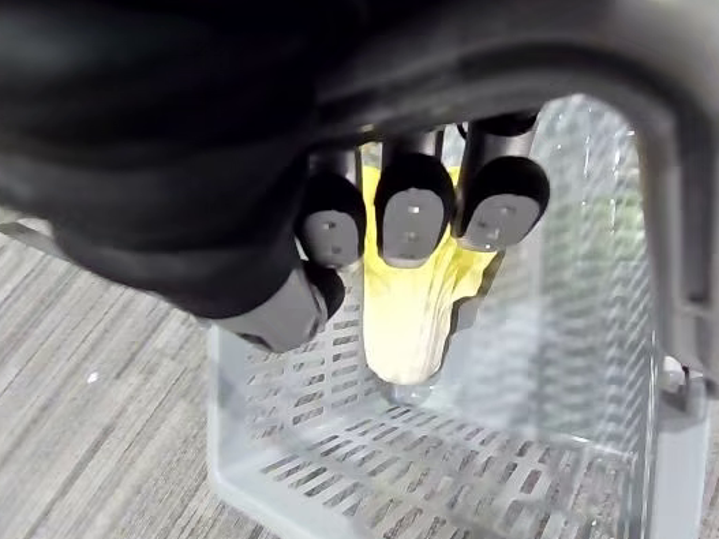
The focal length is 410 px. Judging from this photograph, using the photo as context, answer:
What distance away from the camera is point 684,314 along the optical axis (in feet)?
0.249

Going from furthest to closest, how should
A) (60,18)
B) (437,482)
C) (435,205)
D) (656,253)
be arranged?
(437,482) > (435,205) > (656,253) > (60,18)

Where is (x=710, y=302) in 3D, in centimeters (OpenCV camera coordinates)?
(5.8, 0.6, 7.0)

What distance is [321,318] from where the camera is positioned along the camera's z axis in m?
0.116

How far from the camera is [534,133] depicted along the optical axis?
0.340 ft

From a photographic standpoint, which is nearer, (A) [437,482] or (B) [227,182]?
(B) [227,182]

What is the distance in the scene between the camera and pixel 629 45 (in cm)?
4.9

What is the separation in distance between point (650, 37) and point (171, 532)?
2.453 feet

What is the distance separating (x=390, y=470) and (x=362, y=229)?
238 mm

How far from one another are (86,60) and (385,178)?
6.9cm

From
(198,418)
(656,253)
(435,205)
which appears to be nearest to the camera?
(656,253)

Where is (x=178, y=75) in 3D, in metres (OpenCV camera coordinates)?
(-0.021, -0.022, 0.048)

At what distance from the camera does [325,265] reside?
116 millimetres

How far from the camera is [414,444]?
32.4 cm

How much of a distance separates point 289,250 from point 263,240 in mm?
11

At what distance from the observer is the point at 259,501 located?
24.5 centimetres

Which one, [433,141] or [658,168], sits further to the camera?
[433,141]

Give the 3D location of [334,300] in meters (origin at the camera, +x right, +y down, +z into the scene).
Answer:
(-0.008, 0.010, 0.127)

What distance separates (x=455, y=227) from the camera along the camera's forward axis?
0.378 ft

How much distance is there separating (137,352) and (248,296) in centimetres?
77.1

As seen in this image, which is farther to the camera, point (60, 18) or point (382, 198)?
point (382, 198)

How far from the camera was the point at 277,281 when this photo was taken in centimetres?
8.7
